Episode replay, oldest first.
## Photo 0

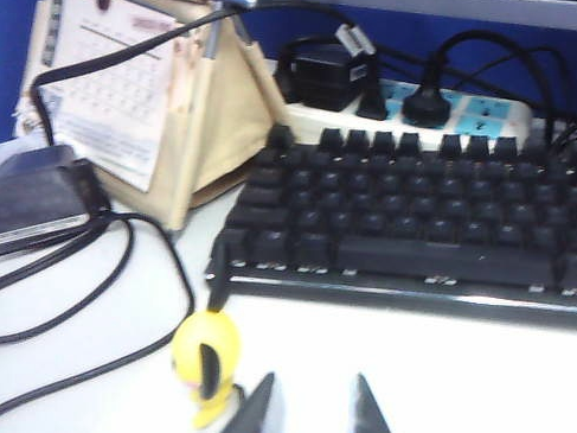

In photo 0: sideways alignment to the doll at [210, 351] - left: 53 mm
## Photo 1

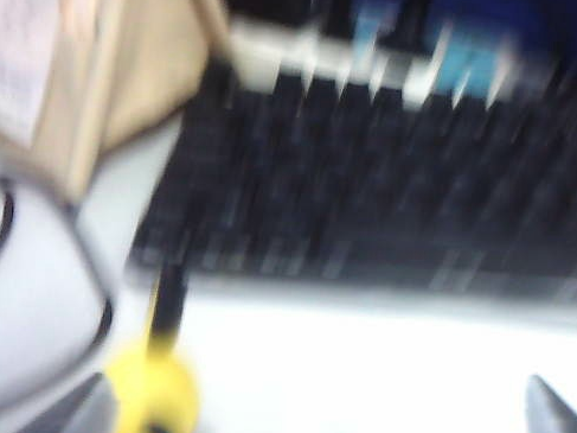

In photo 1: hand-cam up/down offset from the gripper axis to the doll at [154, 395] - down: 41 mm
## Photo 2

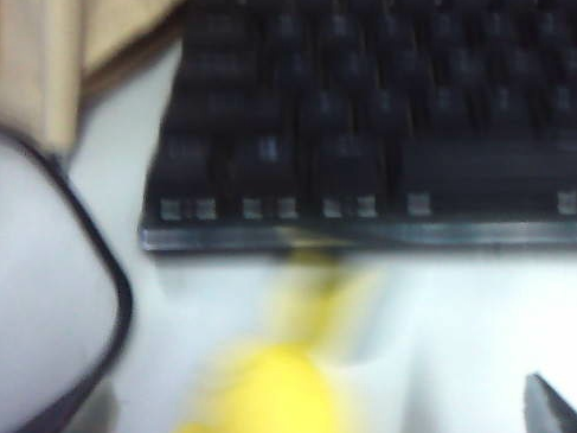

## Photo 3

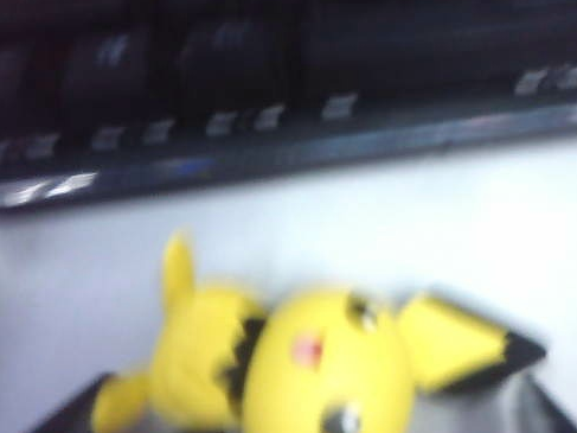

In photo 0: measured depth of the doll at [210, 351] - 212 mm
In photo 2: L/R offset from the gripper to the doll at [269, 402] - left: 16 mm
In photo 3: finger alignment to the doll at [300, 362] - left: 1 mm, up: 13 mm
